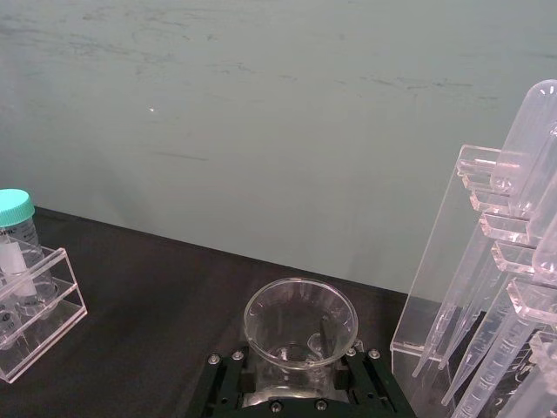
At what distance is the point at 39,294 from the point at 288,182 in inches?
17.26

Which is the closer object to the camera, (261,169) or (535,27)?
(535,27)

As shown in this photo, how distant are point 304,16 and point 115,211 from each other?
23.69 inches

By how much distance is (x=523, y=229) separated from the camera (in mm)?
141

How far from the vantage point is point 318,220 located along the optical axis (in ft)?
2.181

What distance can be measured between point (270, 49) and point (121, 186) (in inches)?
18.01

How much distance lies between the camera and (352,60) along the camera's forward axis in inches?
19.34

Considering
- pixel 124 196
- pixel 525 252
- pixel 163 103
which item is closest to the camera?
pixel 525 252

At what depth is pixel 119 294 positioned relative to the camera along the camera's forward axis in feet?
1.092

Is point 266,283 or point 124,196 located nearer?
point 266,283

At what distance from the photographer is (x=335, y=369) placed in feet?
0.436

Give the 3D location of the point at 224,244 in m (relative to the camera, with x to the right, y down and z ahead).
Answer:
(-0.118, 0.077, 0.773)

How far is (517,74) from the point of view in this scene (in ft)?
1.448

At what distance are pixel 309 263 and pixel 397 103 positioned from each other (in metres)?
0.374

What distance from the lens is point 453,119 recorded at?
49.1cm

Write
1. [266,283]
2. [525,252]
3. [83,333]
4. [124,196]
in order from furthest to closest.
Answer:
[124,196] > [266,283] > [83,333] > [525,252]

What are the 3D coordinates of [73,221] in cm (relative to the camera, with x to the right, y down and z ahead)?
(-25.5, 1.5, 42.6)

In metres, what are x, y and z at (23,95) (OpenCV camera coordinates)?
(-0.526, -0.237, 0.703)

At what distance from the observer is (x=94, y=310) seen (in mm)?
315

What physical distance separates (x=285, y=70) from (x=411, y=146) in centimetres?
22.8

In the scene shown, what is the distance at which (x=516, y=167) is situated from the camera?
162 millimetres

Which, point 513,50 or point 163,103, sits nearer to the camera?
point 513,50

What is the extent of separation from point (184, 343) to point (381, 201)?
0.424 metres
